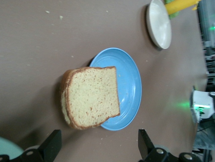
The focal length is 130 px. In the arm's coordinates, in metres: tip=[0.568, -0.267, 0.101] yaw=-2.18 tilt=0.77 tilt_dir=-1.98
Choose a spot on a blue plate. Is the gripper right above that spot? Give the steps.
Blue plate: pixel (131, 78)
Where the gripper would land: (78, 124)
Error right in the picture ≈ 0.204 m
Error up in the picture ≈ 0.085 m
Picture right, in the arm's axes = (cos(yaw), sin(yaw)) = (cos(-2.18), sin(-2.18)) = (-0.572, -0.820)
Picture up, in the arm's axes = (-sin(yaw), cos(yaw)) = (0.820, -0.572)
Move = error right * picture right + error up * picture up = 0.204 * (-0.572, -0.820) + 0.085 * (0.820, -0.572) = (-0.047, -0.216) m
Target = tip + move = (0.568, -0.267) + (-0.047, -0.216) = (0.521, -0.483) m
Length of the move = sqrt((-0.047)^2 + (-0.216)^2) = 0.221 m
Lined up (within 0.02 m)? 0.221 >= 0.02, so no
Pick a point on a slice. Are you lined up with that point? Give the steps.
Slice: pixel (91, 97)
Where the gripper would land: (78, 124)
Error right in the picture ≈ 0.027 m
Error up in the picture ≈ 0.038 m
Picture right, in the arm's axes = (cos(yaw), sin(yaw)) = (cos(-2.18), sin(-2.18)) = (-0.572, -0.820)
Picture up, in the arm's axes = (-sin(yaw), cos(yaw)) = (0.820, -0.572)
Move = error right * picture right + error up * picture up = 0.027 * (-0.572, -0.820) + 0.038 * (0.820, -0.572) = (0.016, -0.044) m
Target = tip + move = (0.568, -0.267) + (0.016, -0.044) = (0.584, -0.311) m
Length of the move = sqrt(0.016^2 + (-0.044)^2) = 0.047 m
Lined up (within 0.02 m)? 0.047 >= 0.02, so no
